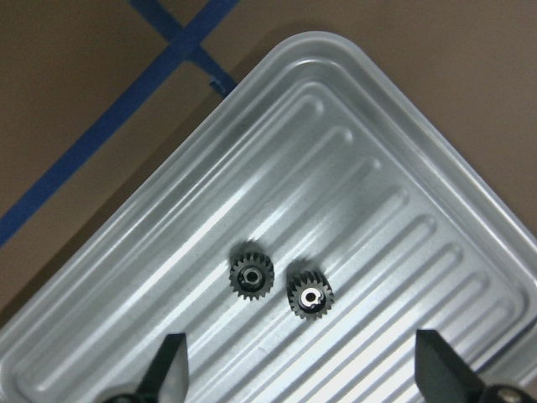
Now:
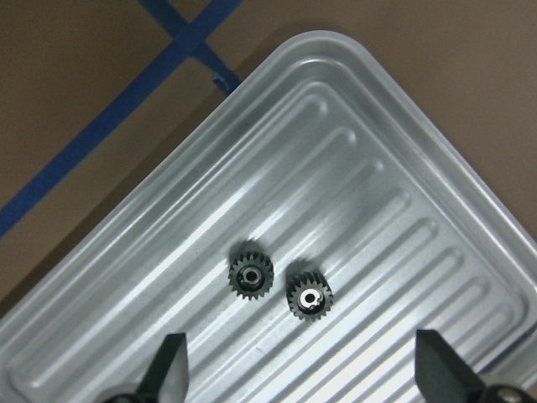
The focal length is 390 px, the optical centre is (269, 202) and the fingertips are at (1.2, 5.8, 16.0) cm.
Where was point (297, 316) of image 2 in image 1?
[298, 315]
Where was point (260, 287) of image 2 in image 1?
[261, 287]
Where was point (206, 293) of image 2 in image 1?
[208, 294]
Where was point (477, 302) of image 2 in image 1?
[478, 297]
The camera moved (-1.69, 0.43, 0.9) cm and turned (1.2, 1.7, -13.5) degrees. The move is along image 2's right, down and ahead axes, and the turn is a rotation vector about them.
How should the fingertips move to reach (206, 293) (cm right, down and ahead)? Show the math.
In image 1: (208, 294)
Lens distortion: small
Corrected for the turn = (208, 294) rotated by (-1.2, -1.7, 13.5) degrees = (175, 285)
Parallax in x = 175 - 206 = -31 px
Pixels from centre = 175 - 269 = -94 px
Depth = (focal length * move right - pixels from centre * move ahead) / parallax = (390 * (-1.69) - (-94) * 0.9) / (-31) = (-659.1 - (-84.6)) / (-31) = -574.5 / (-31) = 18.5 cm
Right of the camera = (x - centre x) * depth / focal length = (206 - 269) * 18.5 / 390 = -3.0 cm
Down from the camera = (y - centre y) * depth / focal length = (293 - 202) * 18.5 / 390 = 4.3 cm
From the fingertips = (right, down, depth) - fingertips = (-3.0, 4.3, 18.5) - (1.2, 5.8, 16.0) = (-4.2, -1.5, 2.5) cm
Between the fingers? no
